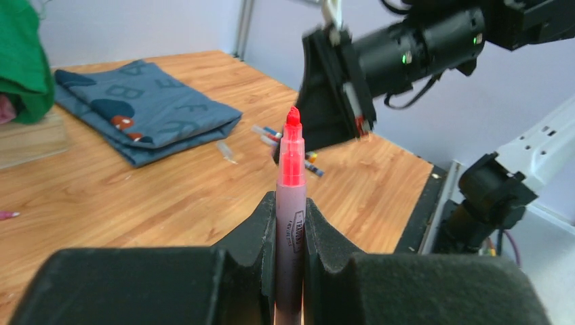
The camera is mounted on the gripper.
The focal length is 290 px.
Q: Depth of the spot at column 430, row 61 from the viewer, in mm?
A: 241 millimeters.
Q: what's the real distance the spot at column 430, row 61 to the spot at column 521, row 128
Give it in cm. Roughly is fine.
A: 57 centimeters.
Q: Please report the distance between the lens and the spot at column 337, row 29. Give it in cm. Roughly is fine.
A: 22 centimeters.
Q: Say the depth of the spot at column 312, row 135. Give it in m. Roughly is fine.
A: 0.28 meters.
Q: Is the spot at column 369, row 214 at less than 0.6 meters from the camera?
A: Yes.
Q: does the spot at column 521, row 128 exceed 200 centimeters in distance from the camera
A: No.
